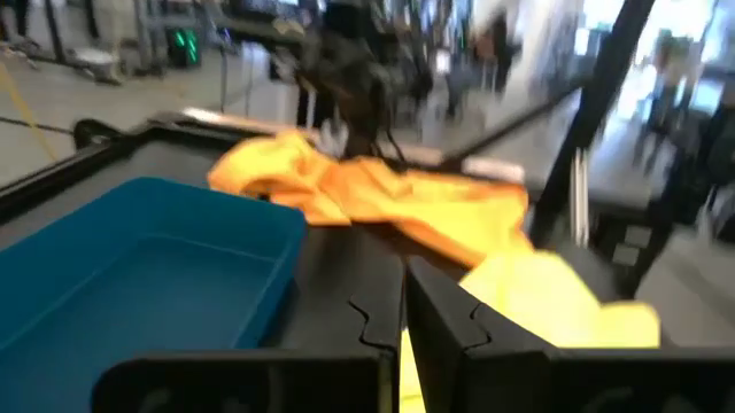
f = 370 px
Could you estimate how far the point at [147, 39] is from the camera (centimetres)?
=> 447.8 cm
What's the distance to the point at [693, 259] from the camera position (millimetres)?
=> 2316 mm
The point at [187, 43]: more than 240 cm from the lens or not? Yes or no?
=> yes
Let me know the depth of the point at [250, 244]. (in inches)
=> 16.0 in
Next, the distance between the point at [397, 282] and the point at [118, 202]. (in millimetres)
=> 384 mm
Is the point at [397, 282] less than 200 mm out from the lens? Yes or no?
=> yes
